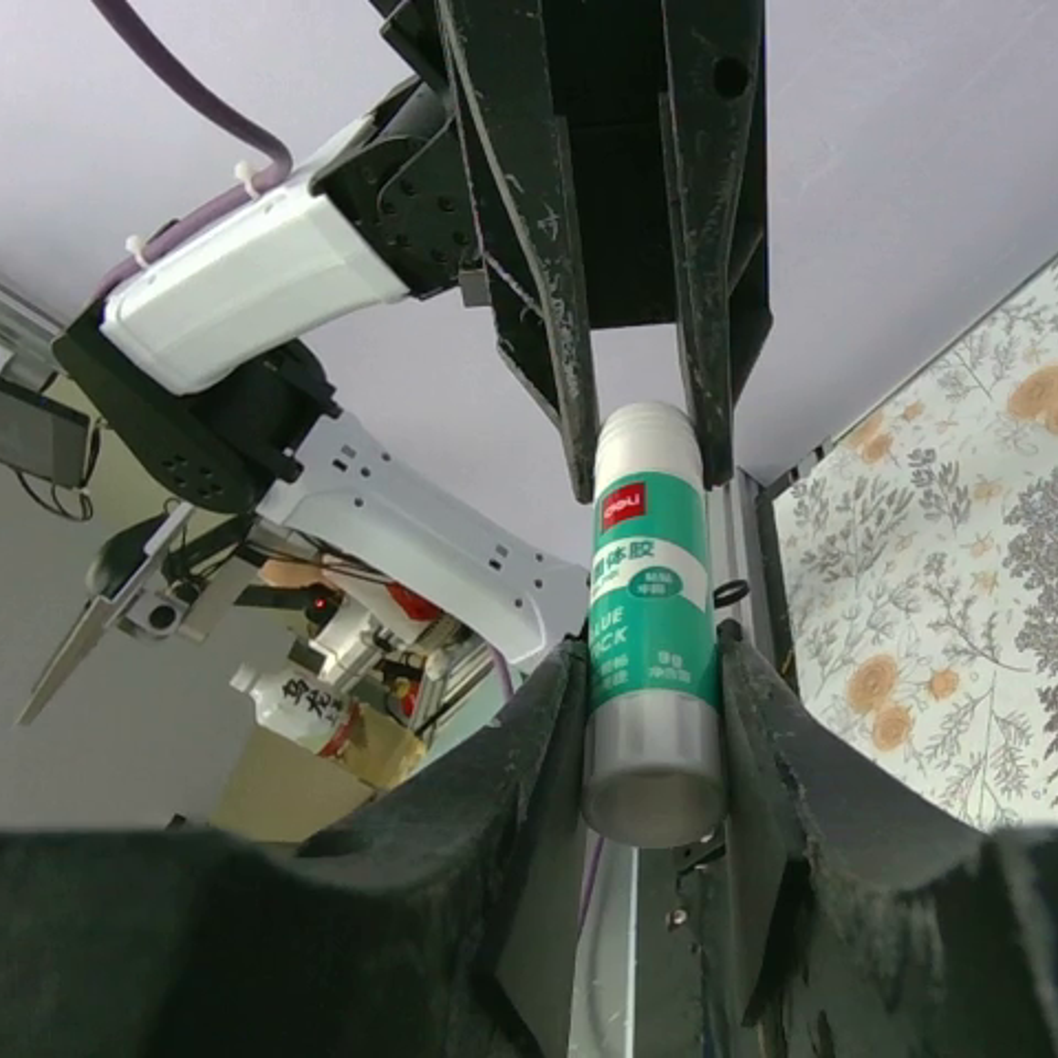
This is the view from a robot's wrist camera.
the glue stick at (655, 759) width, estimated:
1.8 centimeters.
